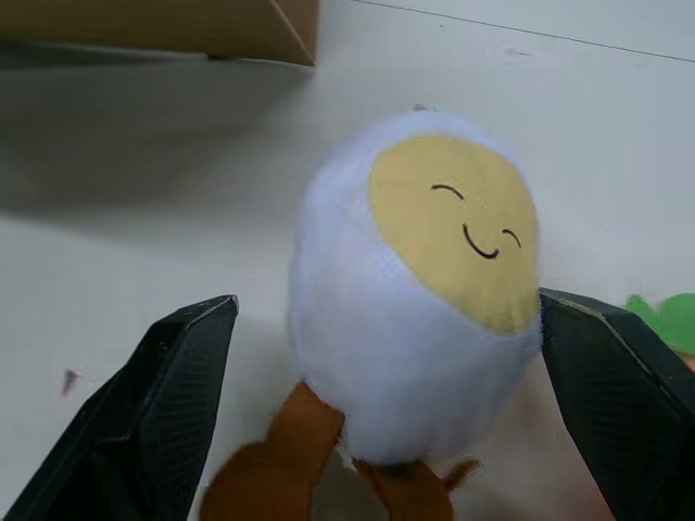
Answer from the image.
Estimate the white-and-yellow egg plush toy's real width, not how big it looks in the image.
A: 1.2 in
B: 2.2 in
B
Next: overall length of the white-and-yellow egg plush toy.
A: 3.3 in
B: 2.3 in
A
